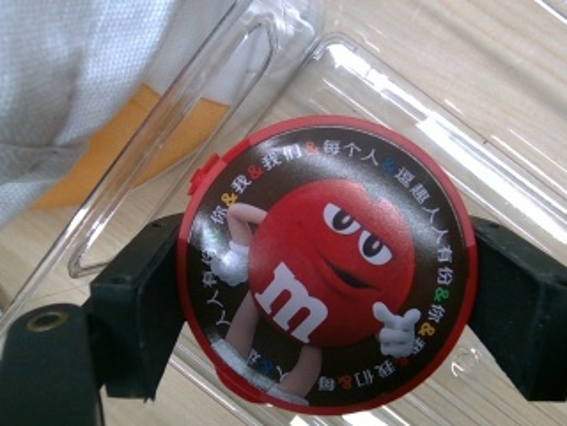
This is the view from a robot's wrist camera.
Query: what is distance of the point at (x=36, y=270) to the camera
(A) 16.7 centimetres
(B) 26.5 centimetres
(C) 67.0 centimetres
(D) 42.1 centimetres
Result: (A)
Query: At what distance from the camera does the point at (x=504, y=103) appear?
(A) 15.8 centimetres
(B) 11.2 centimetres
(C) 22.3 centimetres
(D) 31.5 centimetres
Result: (A)
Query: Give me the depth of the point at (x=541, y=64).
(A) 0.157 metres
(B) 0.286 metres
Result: (A)
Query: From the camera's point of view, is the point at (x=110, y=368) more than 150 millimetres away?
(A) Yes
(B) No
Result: (B)
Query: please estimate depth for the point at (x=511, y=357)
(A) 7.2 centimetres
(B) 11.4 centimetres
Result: (A)
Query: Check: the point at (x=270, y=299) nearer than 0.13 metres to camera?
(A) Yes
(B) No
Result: (A)
